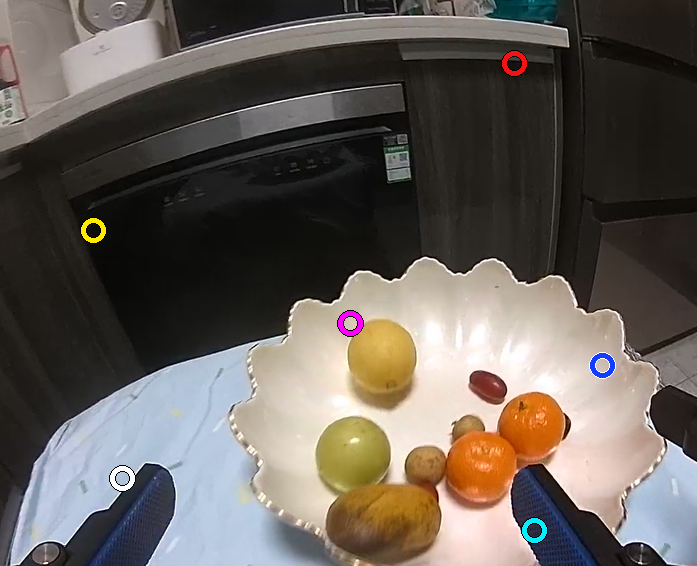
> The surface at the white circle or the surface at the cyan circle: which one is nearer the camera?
The surface at the cyan circle
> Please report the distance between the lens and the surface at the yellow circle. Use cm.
61.0 cm
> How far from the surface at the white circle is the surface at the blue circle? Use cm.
39.1 cm
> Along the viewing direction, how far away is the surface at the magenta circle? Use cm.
34.9 cm
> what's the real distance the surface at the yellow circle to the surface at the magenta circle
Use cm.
52.8 cm
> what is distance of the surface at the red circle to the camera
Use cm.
63.7 cm
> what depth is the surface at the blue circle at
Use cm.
26.0 cm
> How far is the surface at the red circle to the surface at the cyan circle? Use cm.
77.5 cm
